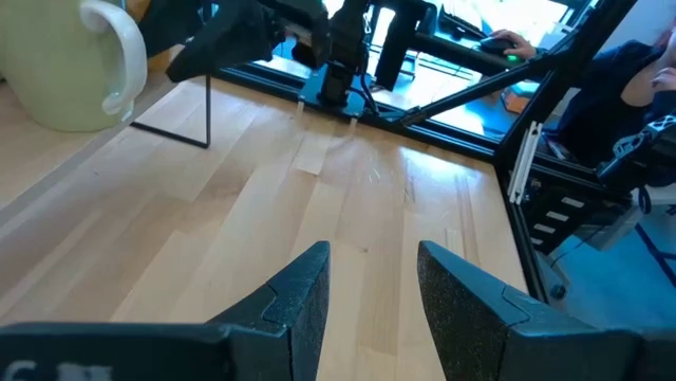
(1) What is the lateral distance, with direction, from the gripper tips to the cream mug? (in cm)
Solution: Left by 19.9cm.
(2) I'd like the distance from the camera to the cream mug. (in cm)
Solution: 23.9cm.
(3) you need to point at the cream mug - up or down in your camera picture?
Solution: Up.
